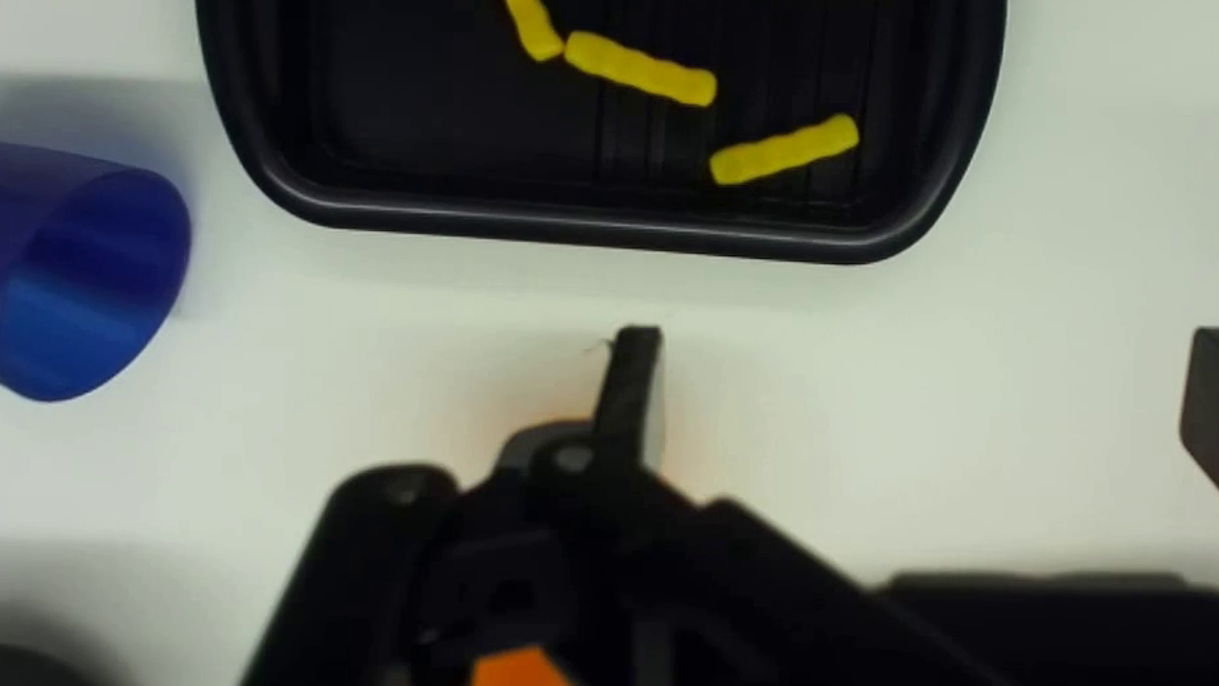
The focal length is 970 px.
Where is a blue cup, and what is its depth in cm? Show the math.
Position in the image: (15, 258)
Edge pixels: (7, 387), (43, 148)
Span in pixels = √((43 - 7)² + (387 - 148)²) = 242 px
Actual span ≈ 7.4 cm
Distance = focal length · actual span / span in pixels = 970 · 7.4 / 242 = 29.7 cm
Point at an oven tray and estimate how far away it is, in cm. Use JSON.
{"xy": [410, 113], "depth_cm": 34.6}
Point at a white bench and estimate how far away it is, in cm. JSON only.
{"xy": [1139, 86], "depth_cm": 35.6}
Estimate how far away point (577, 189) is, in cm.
34.9
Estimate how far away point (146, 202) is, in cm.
33.2
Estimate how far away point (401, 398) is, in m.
0.363
